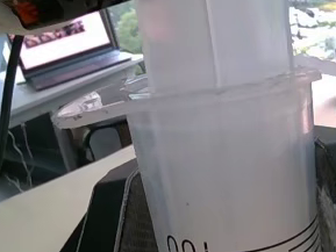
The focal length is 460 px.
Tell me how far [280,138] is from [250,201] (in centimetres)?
1.1

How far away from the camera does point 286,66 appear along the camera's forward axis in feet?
0.249

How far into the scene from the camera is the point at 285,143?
2.96 inches

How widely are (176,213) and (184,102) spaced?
2.0 centimetres

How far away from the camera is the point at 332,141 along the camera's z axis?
8.1 centimetres

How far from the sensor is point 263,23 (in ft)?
0.235

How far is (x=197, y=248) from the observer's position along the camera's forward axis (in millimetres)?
78

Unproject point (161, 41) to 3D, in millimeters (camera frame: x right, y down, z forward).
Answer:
(-1, -13, 74)

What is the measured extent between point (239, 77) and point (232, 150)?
12 millimetres

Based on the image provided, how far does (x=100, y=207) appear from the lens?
0.257 feet

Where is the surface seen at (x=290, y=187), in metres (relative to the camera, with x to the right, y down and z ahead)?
(0.021, 0.010, 0.077)

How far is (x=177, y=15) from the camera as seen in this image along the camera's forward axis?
7.2 cm

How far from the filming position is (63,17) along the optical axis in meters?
0.191

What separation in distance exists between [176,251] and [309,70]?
0.039 m

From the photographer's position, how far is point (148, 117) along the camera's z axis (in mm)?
77

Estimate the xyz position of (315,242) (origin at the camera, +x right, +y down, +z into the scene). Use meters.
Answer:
(0.027, 0.021, 0.083)
